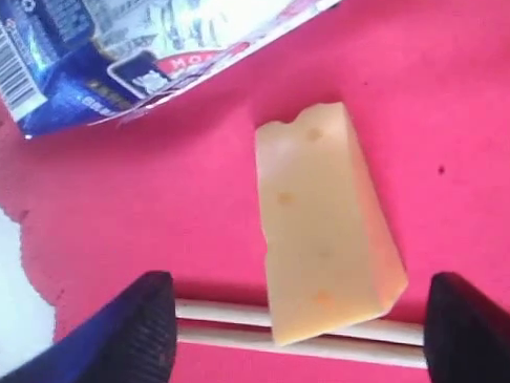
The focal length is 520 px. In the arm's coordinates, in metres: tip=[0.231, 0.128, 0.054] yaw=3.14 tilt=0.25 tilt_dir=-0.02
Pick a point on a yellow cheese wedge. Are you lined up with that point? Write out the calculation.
Yellow cheese wedge: pixel (335, 269)
Spot straight below the gripper: (330, 246)
Gap right in the image ≈ 0.002 m
Gap up in the image ≈ -0.005 m
Image right, in the arm's axes = (cos(yaw), sin(yaw)) = (cos(3.14), sin(3.14)) = (-1.000, 0.002)
Image up, in the arm's axes = (-sin(yaw), cos(yaw)) = (-0.002, -1.000)
Move = gap right * image right + gap up * image up = 0.002 * (-1.000, 0.002) + (-0.005) * (-0.002, -1.000) = (-0.002, 0.005) m
Target = tip + move = (0.231, 0.128) + (-0.002, 0.005) = (0.229, 0.133) m
Length of the move = sqrt((-0.002)^2 + 0.005^2) = 0.005 m
Lined up (within 0.02 m)? 0.005 < 0.02, so yes
